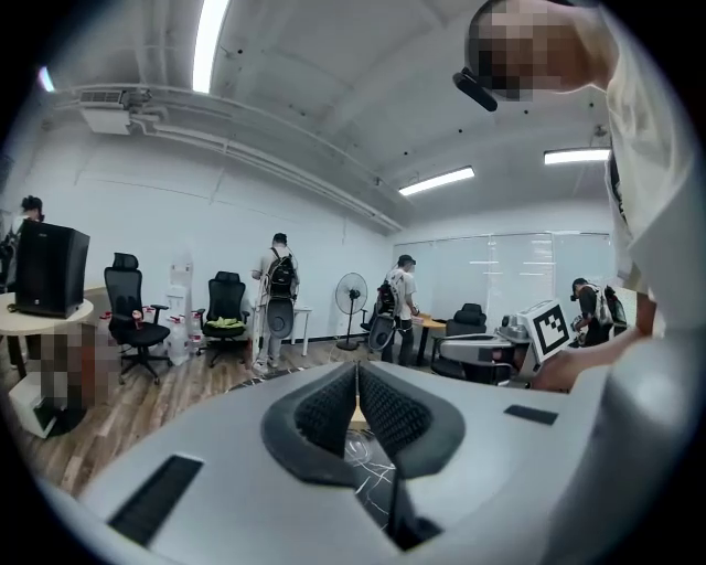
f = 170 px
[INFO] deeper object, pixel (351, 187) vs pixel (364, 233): pixel (364, 233)
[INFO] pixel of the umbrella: not in frame
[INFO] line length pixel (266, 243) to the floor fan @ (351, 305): 1.8m
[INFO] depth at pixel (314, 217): 3.0m
